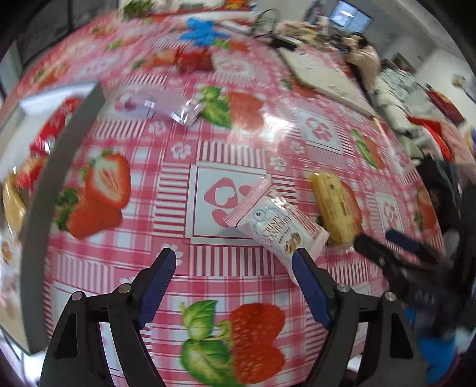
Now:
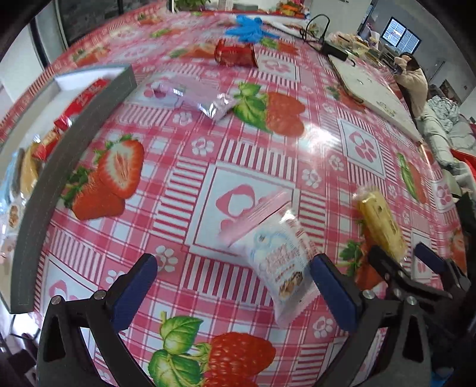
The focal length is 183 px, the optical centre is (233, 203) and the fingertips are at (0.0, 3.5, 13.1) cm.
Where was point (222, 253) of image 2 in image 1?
[219, 238]
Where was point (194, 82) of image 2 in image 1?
[160, 92]
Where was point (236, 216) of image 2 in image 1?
[223, 205]
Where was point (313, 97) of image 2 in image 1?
[269, 91]
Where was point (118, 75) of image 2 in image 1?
[89, 92]
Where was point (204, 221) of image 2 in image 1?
[197, 215]
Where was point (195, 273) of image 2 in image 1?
[200, 260]
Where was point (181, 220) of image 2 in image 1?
[177, 217]
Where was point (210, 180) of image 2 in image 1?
[194, 179]
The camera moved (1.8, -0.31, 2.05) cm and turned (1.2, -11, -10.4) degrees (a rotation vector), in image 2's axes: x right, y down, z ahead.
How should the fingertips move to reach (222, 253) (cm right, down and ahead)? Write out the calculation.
In image 1: (219, 238)
Lens distortion: small
Without the rotation = (219, 238) rotated by (-1.2, 11, 10.4) degrees = (248, 242)
Disparity in x = 248 - 222 = 26 px
Pixels from centre = 248 - 233 = 15 px
Depth = (focal length * move right - pixels from centre * move ahead) / disparity = (183 * 1.8 - 15 * 2.05) / 26 = (329.4 - 30.75) / 26 = 298.65 / 26 = 11.5 cm
Right of the camera = (x - centre x) * depth / focal length = (222 - 233) * 11.5 / 183 = -0.7 cm
Down from the camera = (y - centre y) * depth / focal length = (253 - 203) * 11.5 / 183 = 3.1 cm
Offset = (right, down, depth) - fingertips = (-0.7, 3.1, 11.5) - (0.0, 3.5, 13.1) = (-0.7, -0.4, -1.6) cm
Between the fingers? yes
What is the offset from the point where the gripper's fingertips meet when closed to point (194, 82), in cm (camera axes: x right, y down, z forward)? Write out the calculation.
In image 1: (160, 92)
Lens distortion: too large to triangulate
Estimated depth ~ 15.7 cm
Right of the camera ~ -4.1 cm
Down from the camera ~ -12.5 cm
Offset = (right, down, depth) - fingertips = (-4.1, -12.5, 15.7) - (0.0, 3.5, 13.1) = (-4.1, -16.0, 2.6) cm
Between the fingers? no
